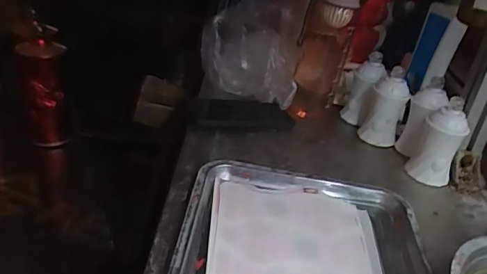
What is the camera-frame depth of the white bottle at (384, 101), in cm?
70.0
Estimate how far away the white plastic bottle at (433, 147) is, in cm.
61.7
